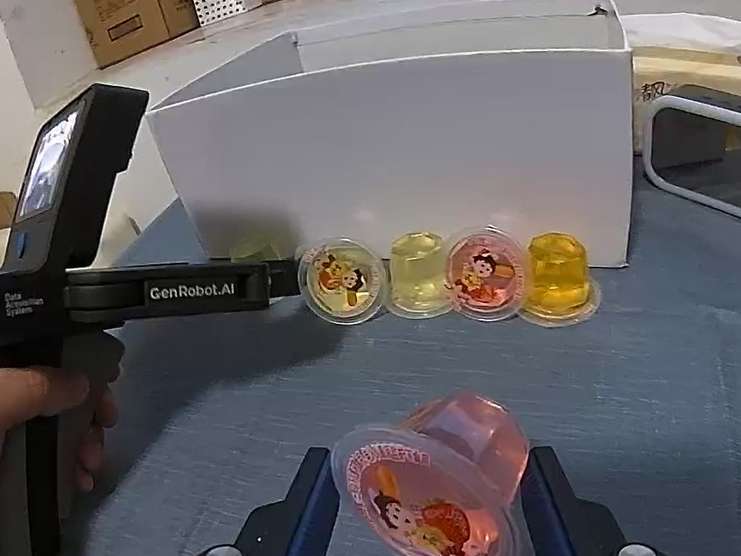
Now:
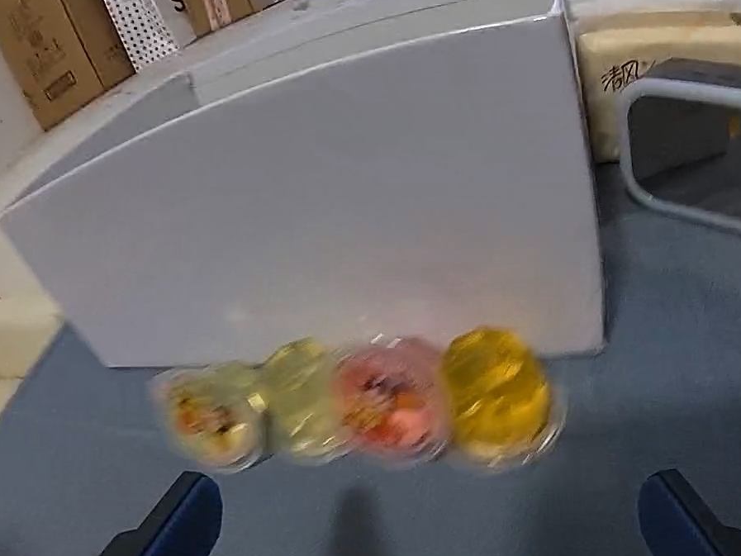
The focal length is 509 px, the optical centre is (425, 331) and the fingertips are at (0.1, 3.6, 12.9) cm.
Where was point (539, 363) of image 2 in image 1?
[586, 264]
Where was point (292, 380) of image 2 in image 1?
[412, 256]
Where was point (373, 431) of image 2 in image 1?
[475, 292]
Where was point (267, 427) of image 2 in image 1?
[388, 289]
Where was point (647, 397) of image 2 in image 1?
[653, 297]
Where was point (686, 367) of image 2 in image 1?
[683, 283]
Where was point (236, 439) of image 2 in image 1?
[363, 296]
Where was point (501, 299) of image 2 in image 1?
[556, 221]
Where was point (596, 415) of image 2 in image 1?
[619, 302]
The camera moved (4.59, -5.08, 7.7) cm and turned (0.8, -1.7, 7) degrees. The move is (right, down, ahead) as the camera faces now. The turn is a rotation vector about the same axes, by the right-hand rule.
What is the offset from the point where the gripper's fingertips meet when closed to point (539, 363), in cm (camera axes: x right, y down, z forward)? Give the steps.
Match in image 1: (586, 264)
Lens distortion: small
Corrected for the turn = (586, 264) rotated by (-0.8, 1.7, -7) degrees = (593, 250)
Parallax in y = 250 - 363 = -113 px
Pixels from centre = 250 - 331 = -81 px
Depth = (focal length * move down - pixels from centre * move ahead) / parallax = (509 * (-5.08) - (-81) * 7.7) / (-113) = (-2585.72 - (-623.7)) / (-113) = -1962.02 / (-113) = 17.4 cm
Right of the camera = (x - centre x) * depth / focal length = (539 - 425) * 17.4 / 509 = 3.9 cm
Down from the camera = (y - centre y) * depth / focal length = (363 - 331) * 17.4 / 509 = 1.1 cm
From the fingertips = (right, down, depth) - fingertips = (3.9, 1.1, 17.4) - (0.1, 3.6, 12.9) = (3.8, -2.5, 4.5) cm
Would closing now pinch that exact spot? no
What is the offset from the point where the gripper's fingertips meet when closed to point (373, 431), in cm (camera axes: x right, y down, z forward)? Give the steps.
Match in image 1: (475, 292)
Lens distortion: small
Corrected for the turn = (475, 292) rotated by (-0.8, 1.7, -7) degrees = (485, 292)
Parallax in y = 292 - 431 = -139 px
Pixels from centre = 292 - 331 = -39 px
Depth = (focal length * move down - pixels from centre * move ahead) / parallax = (509 * (-5.08) - (-39) * 7.7) / (-139) = (-2585.72 - (-300.3)) / (-139) = -2285.42 / (-139) = 16.4 cm
Right of the camera = (x - centre x) * depth / focal length = (373 - 425) * 16.4 / 509 = -1.7 cm
Down from the camera = (y - centre y) * depth / focal length = (431 - 331) * 16.4 / 509 = 3.2 cm
From the fingertips = (right, down, depth) - fingertips = (-1.7, 3.2, 16.4) - (0.1, 3.6, 12.9) = (-1.8, -0.4, 3.5) cm
Would closing now pinch that exact spot? no
